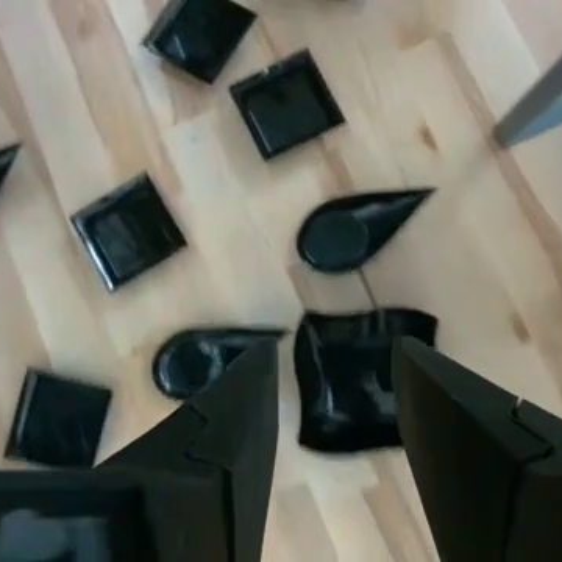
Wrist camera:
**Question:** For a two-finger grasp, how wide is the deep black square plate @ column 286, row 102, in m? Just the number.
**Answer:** 0.061

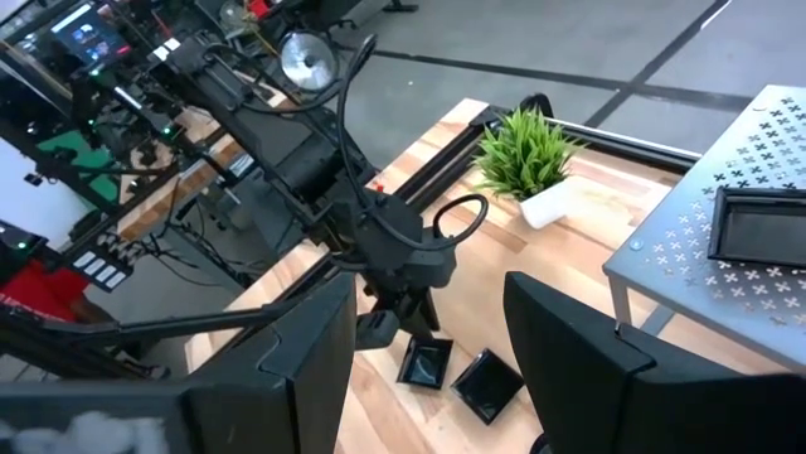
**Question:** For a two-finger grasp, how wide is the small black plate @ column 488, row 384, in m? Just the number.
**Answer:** 0.057

